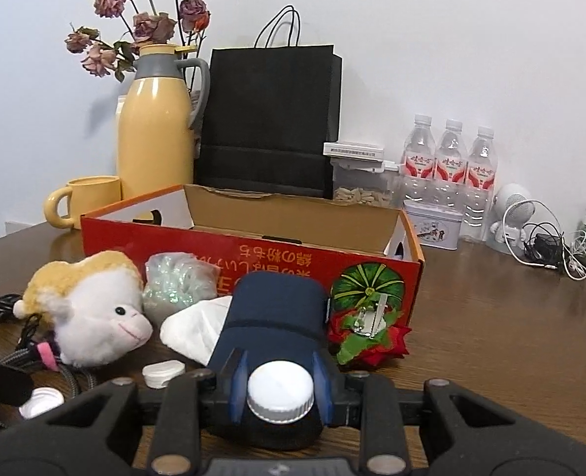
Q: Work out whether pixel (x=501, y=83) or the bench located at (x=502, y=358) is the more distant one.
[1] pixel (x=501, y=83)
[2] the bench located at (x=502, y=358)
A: 1
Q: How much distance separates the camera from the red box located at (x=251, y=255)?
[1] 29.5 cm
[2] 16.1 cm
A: 1
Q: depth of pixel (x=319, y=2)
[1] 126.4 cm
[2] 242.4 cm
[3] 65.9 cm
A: 3
